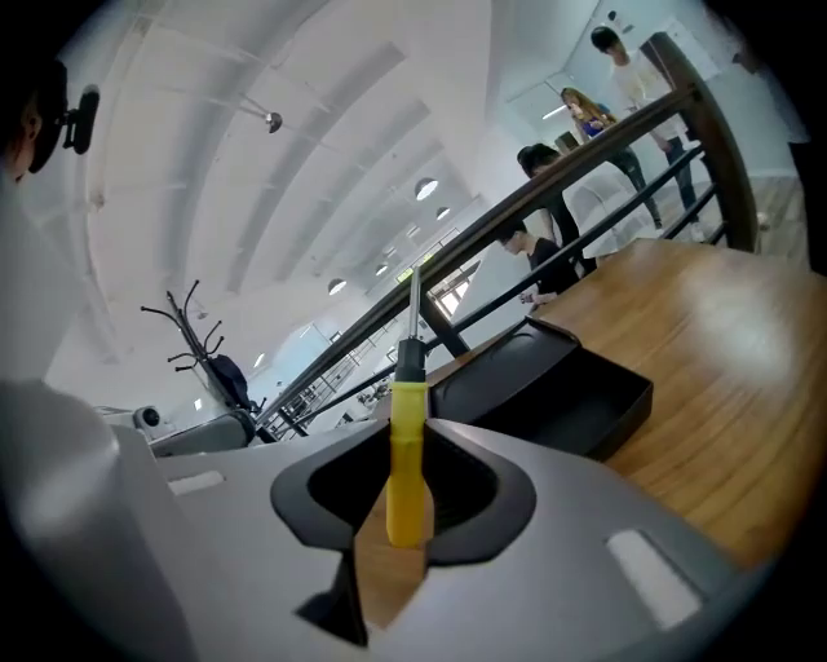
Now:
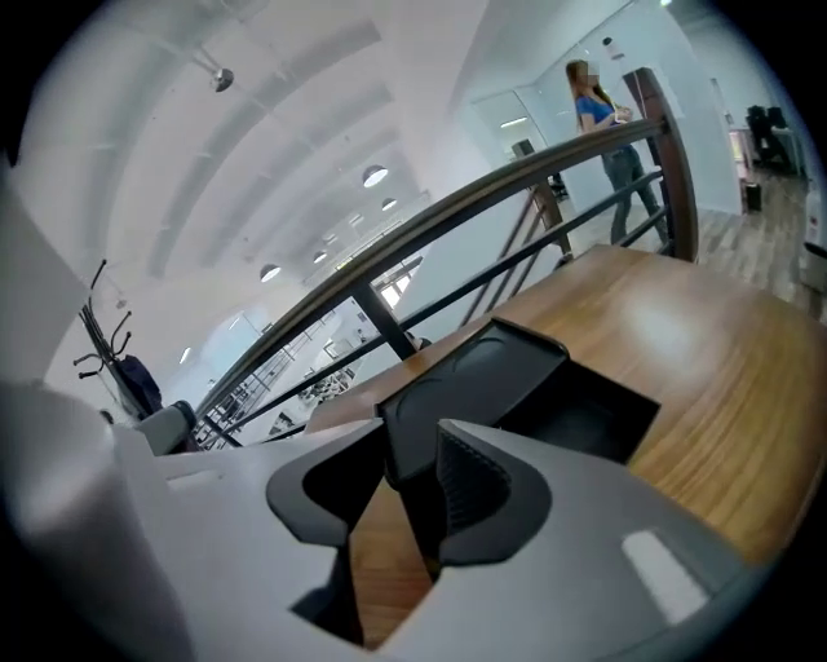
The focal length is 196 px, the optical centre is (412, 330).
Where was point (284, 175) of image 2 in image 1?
[342, 197]
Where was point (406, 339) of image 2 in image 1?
[459, 340]
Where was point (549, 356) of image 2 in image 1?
[564, 345]
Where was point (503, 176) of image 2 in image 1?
[534, 186]
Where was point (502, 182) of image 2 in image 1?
[533, 192]
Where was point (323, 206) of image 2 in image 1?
[380, 222]
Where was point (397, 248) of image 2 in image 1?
[449, 261]
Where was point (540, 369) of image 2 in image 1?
[555, 356]
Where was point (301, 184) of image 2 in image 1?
[358, 204]
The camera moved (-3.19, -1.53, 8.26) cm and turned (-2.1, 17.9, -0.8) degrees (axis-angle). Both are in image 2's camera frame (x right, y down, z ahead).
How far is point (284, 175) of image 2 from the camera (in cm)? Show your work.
In image 1: (342, 197)
Lens distortion: too large to triangulate
Depth: about 251.9 cm
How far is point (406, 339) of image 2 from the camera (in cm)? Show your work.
In image 1: (459, 340)
Lens distortion: small
Without the rotation = (459, 340) rotated by (2.1, -17.9, 0.8) degrees = (397, 333)
Disparity in x = 397 - 406 = -9 px, too small to triangulate
Depth: about 58.7 cm
